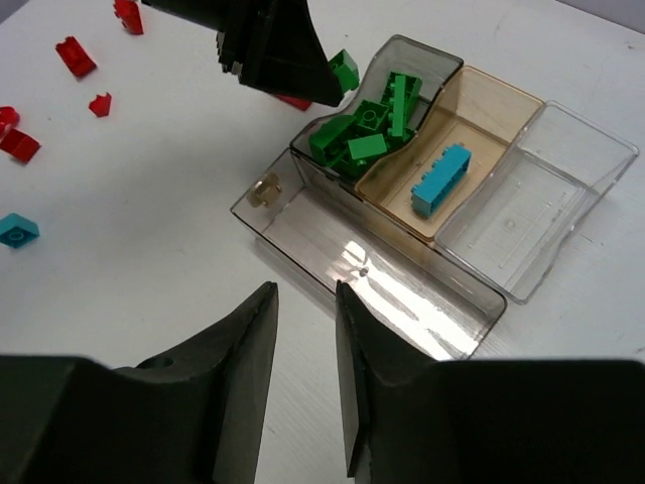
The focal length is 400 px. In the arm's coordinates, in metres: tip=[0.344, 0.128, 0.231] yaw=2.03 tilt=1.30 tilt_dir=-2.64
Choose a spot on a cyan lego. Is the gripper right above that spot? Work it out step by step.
Cyan lego: at (439, 180)
Going straight down, the gripper lands at: (357, 364)
Offset right in the image ≈ 0.082 m
Offset up in the image ≈ 0.152 m
Image right, in the arm's axes = (cos(yaw), sin(yaw)) = (cos(2.03), sin(2.03)) = (-0.443, 0.896)
Image up, in the arm's axes = (-sin(yaw), cos(yaw)) = (-0.896, -0.443)
Move = offset right · image right + offset up · image up = 0.082 · (-0.443, 0.896) + 0.152 · (-0.896, -0.443) = (-0.173, 0.006) m
New position = tip + move = (0.344, 0.128) + (-0.173, 0.006) = (0.171, 0.134) m
Length of the move = √((-0.173)² + 0.006²) = 0.173 m
Lined up (within 0.02 m)? 0.173 ≥ 0.02, so no
